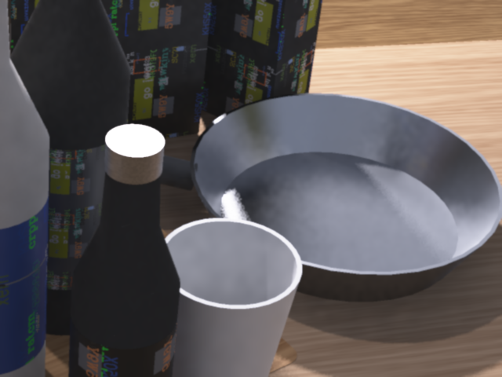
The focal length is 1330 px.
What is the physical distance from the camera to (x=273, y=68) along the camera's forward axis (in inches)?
42.76

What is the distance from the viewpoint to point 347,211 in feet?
3.419

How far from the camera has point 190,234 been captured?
2.748 ft

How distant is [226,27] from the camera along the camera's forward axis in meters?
1.094

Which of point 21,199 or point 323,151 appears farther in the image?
point 323,151

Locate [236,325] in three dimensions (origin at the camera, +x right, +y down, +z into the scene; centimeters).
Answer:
(-0.9, 8.1, 78.4)

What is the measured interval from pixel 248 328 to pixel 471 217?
0.302 m

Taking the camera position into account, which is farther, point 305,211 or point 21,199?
point 305,211

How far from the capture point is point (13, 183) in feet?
2.385

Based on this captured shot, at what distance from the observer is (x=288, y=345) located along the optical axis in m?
0.911

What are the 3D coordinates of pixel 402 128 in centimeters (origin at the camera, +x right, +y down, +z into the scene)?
(12.6, -5.0, 109.9)

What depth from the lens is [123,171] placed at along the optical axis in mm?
673

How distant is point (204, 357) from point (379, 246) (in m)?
0.247

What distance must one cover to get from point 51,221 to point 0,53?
0.541 feet

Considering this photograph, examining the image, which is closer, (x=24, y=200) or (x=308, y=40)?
(x=24, y=200)

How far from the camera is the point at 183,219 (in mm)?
1018

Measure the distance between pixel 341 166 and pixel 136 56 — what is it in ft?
0.629
